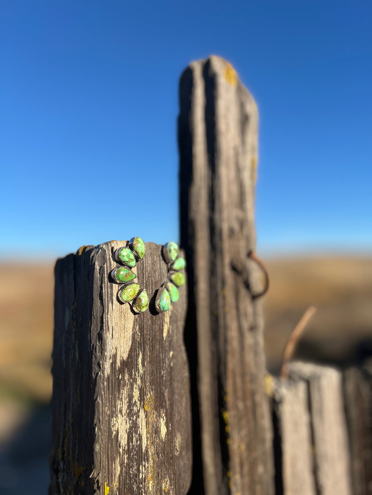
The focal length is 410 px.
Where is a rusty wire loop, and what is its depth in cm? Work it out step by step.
Position in the image: (265, 273)
Edges: (253, 251), (264, 294)
Size in pixels = √((264 − 253)² + (294 − 251)²) = 44 px
True size ≈ 3.8 cm
Distance from the camera = focal length × true size ÷ size in pixels = 410 × 3.8 ÷ 44 = 35.4 cm
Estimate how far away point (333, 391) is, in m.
0.40
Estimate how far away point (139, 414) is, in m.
0.26
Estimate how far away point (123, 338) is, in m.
0.25
